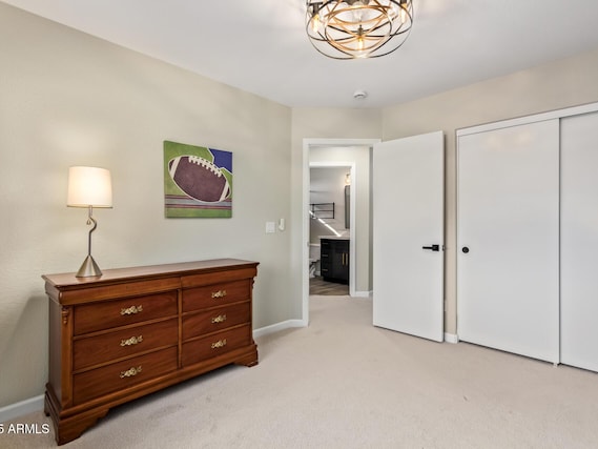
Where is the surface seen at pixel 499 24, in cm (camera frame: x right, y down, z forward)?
(129, -128, 221)

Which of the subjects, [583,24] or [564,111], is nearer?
[583,24]

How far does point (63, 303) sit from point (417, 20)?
2.61 m

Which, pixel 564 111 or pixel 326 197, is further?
pixel 326 197

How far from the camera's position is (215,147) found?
125 inches

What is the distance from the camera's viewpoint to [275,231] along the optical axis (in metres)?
3.72

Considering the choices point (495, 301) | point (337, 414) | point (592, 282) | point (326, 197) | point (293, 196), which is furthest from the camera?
point (326, 197)

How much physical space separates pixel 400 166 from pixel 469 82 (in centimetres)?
97

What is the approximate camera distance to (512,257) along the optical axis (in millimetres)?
2961

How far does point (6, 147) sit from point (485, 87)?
143 inches

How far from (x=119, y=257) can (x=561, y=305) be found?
11.2ft

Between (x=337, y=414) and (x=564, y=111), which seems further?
(x=564, y=111)

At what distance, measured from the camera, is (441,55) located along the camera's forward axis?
2621 mm

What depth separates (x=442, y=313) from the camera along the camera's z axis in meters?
3.33

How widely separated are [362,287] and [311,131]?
2716 millimetres

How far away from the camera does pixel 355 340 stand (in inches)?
133

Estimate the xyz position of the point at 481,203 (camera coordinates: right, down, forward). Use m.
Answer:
(1.67, -0.19, 3.14)

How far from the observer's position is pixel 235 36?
2406mm

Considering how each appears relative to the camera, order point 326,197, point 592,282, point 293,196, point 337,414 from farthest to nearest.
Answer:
1. point 326,197
2. point 293,196
3. point 592,282
4. point 337,414

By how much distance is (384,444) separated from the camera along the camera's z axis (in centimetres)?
180

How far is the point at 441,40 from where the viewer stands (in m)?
2.40

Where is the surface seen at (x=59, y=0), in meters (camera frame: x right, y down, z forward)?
(-1.38, -1.29, 2.07)

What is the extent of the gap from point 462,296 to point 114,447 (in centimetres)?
293
